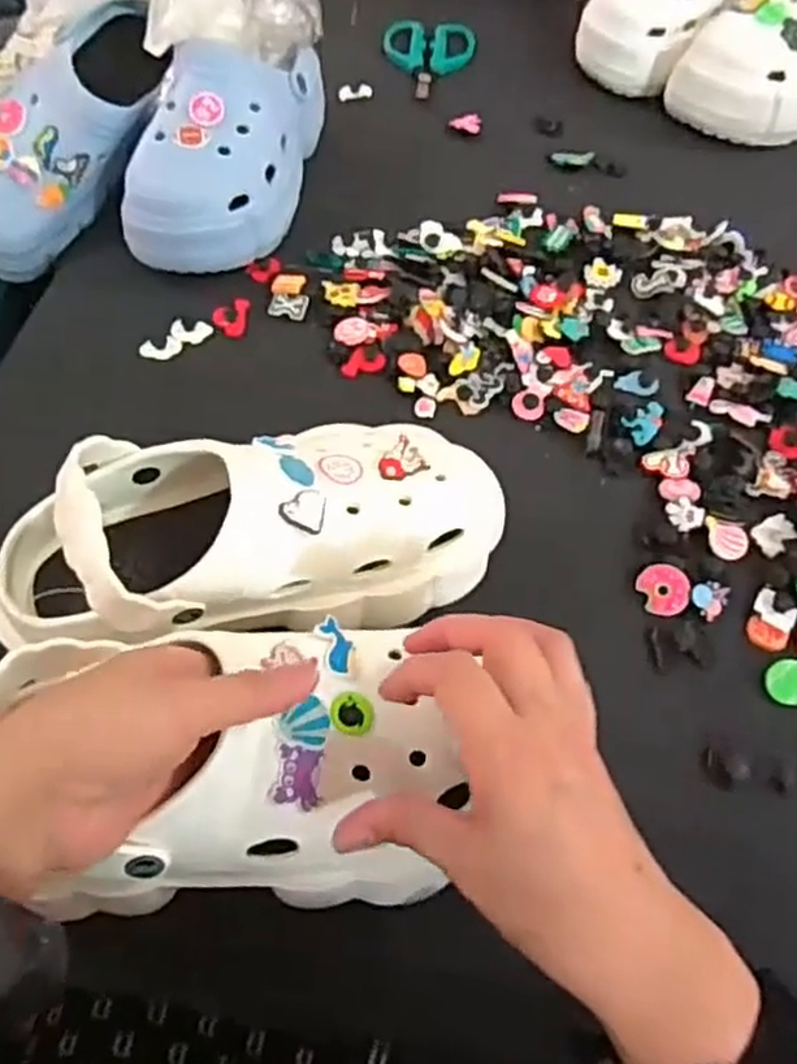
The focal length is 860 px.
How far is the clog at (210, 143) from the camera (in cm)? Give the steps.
Edges: (219, 42), (219, 273)
Physical span ≈ 17.9 cm
Span in pixels = 273 - 42 = 231 px
Distance = focal length · physical span / span in pixels = 860 · 17.9 / 231 = 66.6 cm
